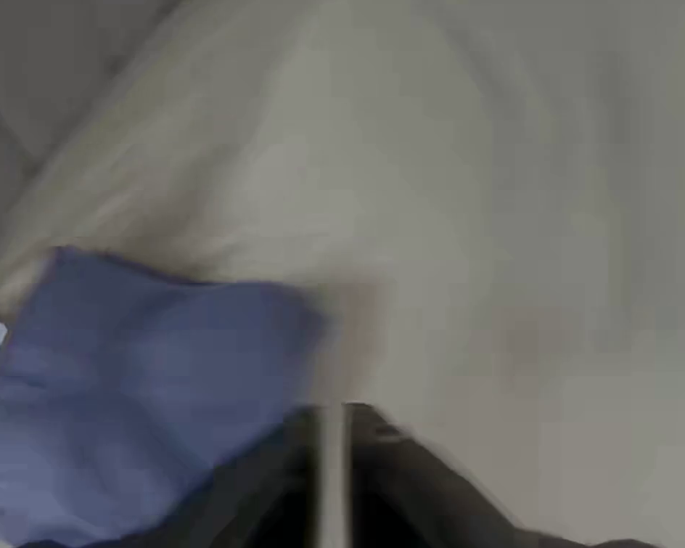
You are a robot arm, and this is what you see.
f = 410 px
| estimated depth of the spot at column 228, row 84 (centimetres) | 38.8 |
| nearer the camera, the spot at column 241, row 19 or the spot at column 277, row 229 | spot at column 277, row 229 |
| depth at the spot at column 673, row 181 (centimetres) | 33.3 |
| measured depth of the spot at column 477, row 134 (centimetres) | 35.1 |
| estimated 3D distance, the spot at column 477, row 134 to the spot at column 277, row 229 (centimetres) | 20.2 |
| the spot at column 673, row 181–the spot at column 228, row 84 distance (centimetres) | 47.8 |
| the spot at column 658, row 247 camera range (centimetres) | 30.0 |
